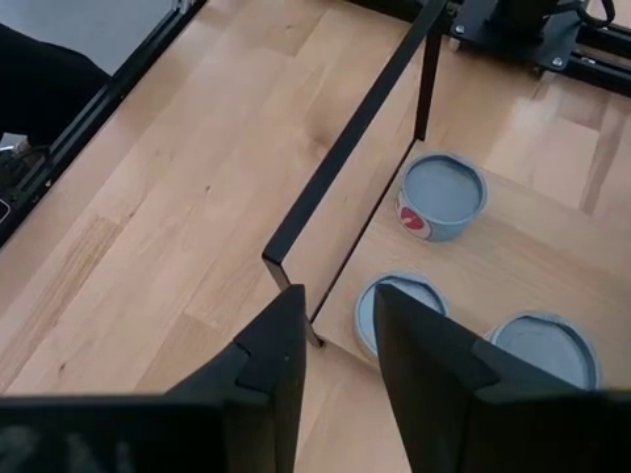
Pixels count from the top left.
Query: does the camera sit more than 70 cm from pixel <53, 263>
Yes or no?
Result: no
Query: What's the length of the vector from pixel <330, 451> to pixel <187, 113>? Round it.
Result: 35 cm
Query: closer to camera: pixel <20, 334> or pixel <401, 82>?
Result: pixel <20, 334>
Query: Camera-to-pixel <187, 113> range? Round it.
Result: 44 cm
Query: For this image, determine the depth of pixel <330, 451>. Round it.
Result: 32 cm
Query: Tell me how far into the scene pixel <523, 46> sits, measured from the camera. Round it.
Result: 44 cm
Query: what depth is pixel <17, 382> at
Round it.
Result: 34 cm
